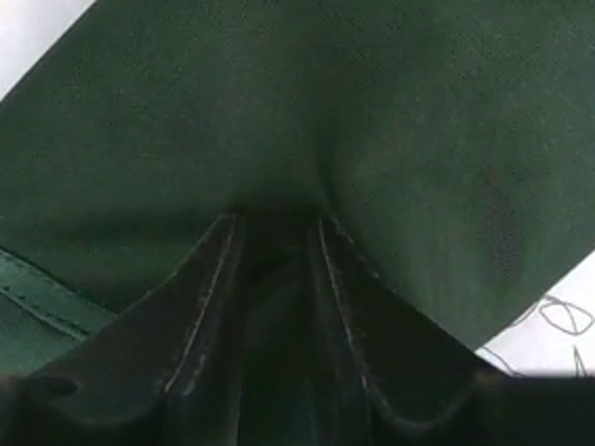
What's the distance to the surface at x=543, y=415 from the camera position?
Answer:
0.035m.
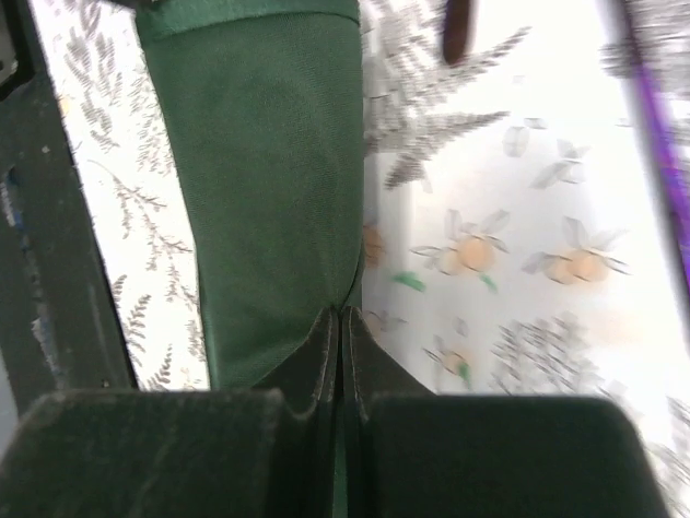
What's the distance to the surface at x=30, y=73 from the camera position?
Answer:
0.250m.
